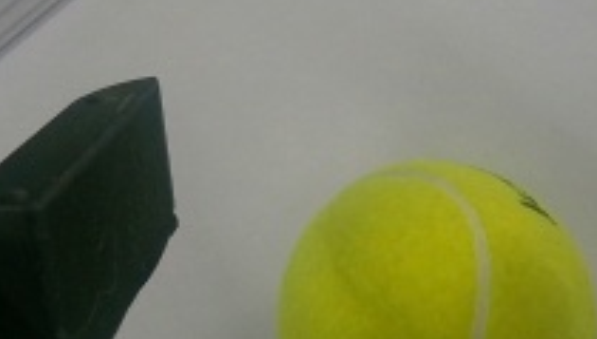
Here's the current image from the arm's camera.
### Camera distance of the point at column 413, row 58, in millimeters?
roughly 196 millimeters

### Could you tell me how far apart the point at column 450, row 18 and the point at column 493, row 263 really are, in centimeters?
roughly 11.2 centimeters

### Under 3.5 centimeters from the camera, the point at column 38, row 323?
no

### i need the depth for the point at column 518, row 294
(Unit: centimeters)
roughly 10.7 centimeters

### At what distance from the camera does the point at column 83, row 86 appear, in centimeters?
roughly 23.3 centimeters

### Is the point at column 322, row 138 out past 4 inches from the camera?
yes

